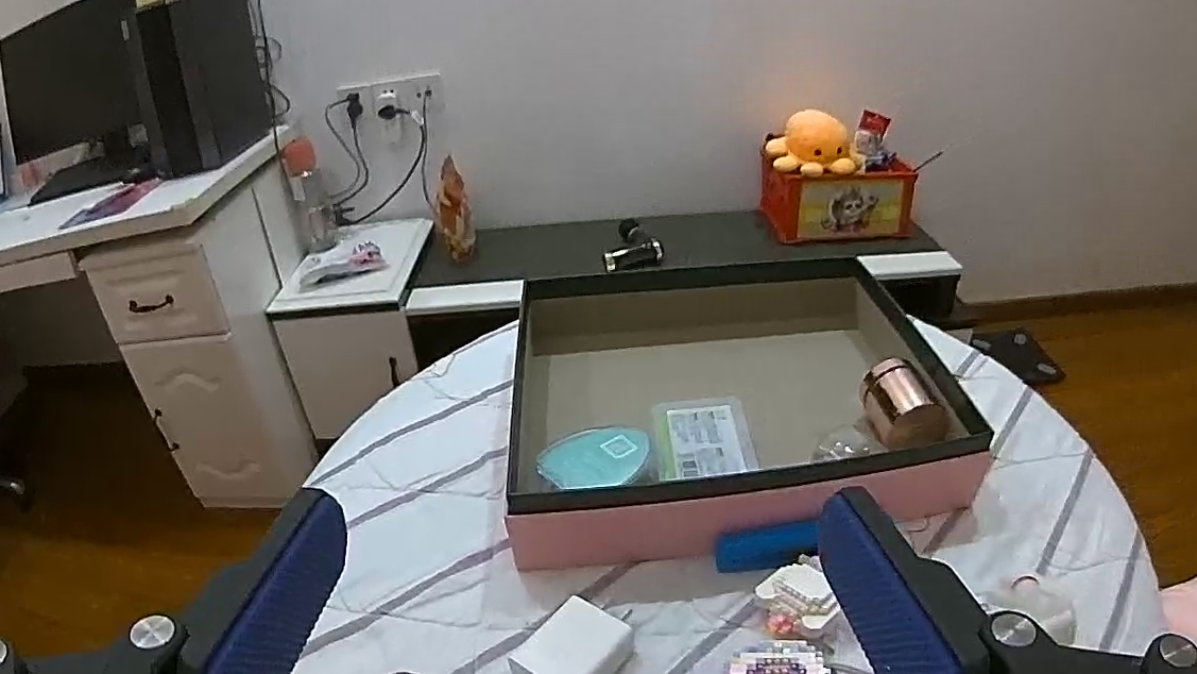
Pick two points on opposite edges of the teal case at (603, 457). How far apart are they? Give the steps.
Actual size ≈ 6.5 cm
Edges: (536, 463), (649, 453)
Apparent size = √((649 - 536)² + (463 - 453)²) = 113 px
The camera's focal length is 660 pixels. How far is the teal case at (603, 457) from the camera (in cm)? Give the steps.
Depth = focal length · actual size / apparent size = 660 · 6.5 / 113 = 38.0 cm
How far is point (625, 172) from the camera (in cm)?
150.6
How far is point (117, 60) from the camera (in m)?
1.143
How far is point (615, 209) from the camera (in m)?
1.550
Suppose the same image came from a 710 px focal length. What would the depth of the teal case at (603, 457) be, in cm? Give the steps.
Depth = focal length · actual size / apparent size = 710 · 6.5 / 113 = 40.8 cm
